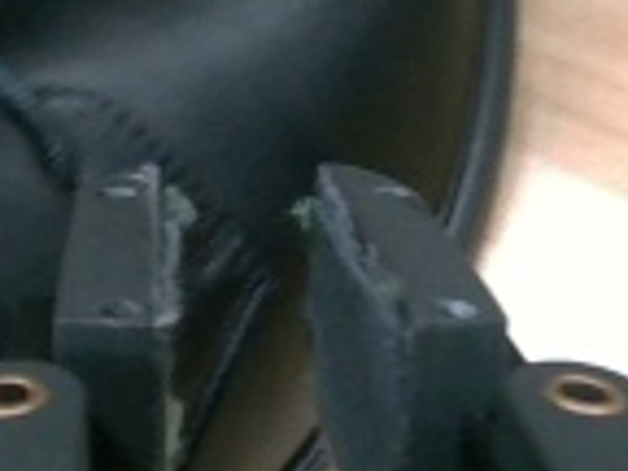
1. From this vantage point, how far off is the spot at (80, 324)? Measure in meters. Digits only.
0.074
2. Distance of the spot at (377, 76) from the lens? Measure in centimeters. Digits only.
15.9
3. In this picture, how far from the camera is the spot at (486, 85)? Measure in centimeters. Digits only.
18.7
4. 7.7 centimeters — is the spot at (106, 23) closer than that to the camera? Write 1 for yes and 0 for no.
0
